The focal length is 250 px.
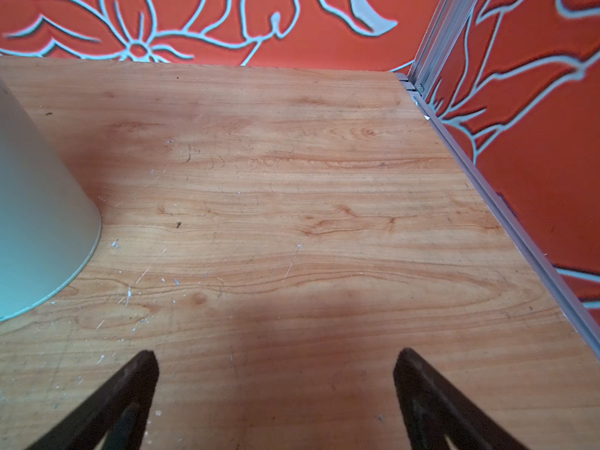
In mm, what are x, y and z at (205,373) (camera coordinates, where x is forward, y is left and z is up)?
(143, 55, -80)

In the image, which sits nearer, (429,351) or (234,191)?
(429,351)

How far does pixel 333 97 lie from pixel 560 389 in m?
0.327

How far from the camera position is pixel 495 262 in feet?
0.730

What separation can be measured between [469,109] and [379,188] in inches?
9.60

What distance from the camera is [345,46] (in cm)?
40.8

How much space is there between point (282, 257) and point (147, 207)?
0.398 ft

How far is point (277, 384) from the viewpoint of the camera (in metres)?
0.147

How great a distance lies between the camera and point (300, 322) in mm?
169

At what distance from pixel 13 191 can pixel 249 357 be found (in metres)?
0.151

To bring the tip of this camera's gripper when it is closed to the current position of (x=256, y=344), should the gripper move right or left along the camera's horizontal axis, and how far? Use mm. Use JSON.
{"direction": "left", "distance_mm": 19}

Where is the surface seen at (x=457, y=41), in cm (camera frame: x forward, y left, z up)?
(40.1, -23.7, 26.0)

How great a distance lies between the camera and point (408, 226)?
0.232 m

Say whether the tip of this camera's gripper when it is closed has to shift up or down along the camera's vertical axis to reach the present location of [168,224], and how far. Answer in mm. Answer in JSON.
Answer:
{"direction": "up", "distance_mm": 49}

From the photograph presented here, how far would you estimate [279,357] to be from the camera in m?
0.155

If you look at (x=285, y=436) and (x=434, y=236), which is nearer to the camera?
(x=285, y=436)

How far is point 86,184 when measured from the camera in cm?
20.5

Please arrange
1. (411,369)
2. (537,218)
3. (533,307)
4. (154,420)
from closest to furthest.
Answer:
1. (411,369)
2. (154,420)
3. (533,307)
4. (537,218)

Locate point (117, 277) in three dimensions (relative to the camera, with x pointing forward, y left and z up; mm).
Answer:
(165, 128, -34)

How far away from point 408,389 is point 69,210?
20.9 cm

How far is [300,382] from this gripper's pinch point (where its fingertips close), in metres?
0.066

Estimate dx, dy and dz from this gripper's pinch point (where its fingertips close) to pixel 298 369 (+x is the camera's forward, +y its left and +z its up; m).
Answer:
(0.057, -0.007, -0.032)

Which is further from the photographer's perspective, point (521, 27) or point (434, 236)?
point (521, 27)

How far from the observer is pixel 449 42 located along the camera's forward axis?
41.0cm

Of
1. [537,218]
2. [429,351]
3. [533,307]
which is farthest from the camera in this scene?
[537,218]

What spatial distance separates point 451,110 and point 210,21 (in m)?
0.387

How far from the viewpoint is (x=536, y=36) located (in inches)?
11.83
